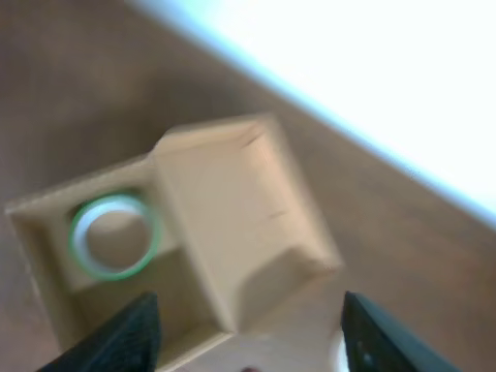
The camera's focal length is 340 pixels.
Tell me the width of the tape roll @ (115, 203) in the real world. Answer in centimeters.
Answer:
about 9.9 cm
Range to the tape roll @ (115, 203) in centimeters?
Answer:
about 39.9 cm
